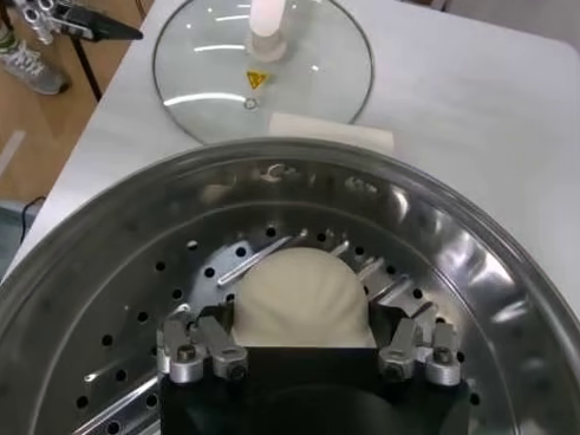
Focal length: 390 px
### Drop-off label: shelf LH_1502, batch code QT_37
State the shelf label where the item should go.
LH_1502

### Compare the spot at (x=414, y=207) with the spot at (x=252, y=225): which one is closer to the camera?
The spot at (x=414, y=207)

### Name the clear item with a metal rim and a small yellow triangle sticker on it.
A glass pot lid

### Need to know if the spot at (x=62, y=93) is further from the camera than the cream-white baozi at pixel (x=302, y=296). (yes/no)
Yes

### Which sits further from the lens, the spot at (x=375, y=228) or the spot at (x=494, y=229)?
The spot at (x=375, y=228)

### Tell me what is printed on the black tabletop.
The tabletop is white, not black, and no printing is visible on it.

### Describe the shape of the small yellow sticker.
The sticker is triangular.

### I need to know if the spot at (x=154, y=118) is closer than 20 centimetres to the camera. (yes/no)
No

